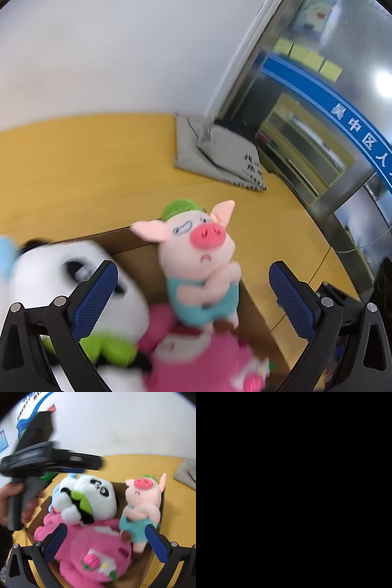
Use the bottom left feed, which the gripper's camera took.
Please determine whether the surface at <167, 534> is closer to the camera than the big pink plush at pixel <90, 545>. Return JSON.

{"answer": false}

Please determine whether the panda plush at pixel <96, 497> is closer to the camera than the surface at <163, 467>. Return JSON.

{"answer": true}

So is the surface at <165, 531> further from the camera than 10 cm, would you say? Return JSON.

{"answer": true}

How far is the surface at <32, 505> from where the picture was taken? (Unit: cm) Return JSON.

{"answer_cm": 10.8}

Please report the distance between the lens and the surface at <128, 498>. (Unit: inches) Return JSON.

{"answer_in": 7.9}

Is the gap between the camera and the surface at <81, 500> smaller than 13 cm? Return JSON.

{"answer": false}

